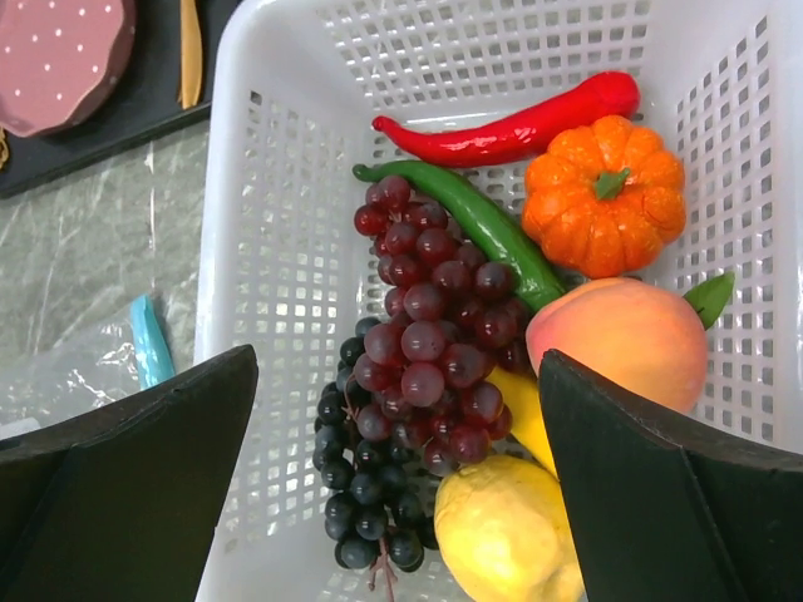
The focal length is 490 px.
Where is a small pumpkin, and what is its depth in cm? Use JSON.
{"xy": [605, 195], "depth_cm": 23.1}
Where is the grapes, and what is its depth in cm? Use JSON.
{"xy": [433, 326], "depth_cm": 23.4}
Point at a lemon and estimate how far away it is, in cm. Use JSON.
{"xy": [508, 533], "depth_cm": 22.2}
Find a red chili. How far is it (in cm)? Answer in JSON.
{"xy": [527, 119], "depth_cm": 27.3}
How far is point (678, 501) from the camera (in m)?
0.070
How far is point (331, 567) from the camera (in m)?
0.285
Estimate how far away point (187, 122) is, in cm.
39.3
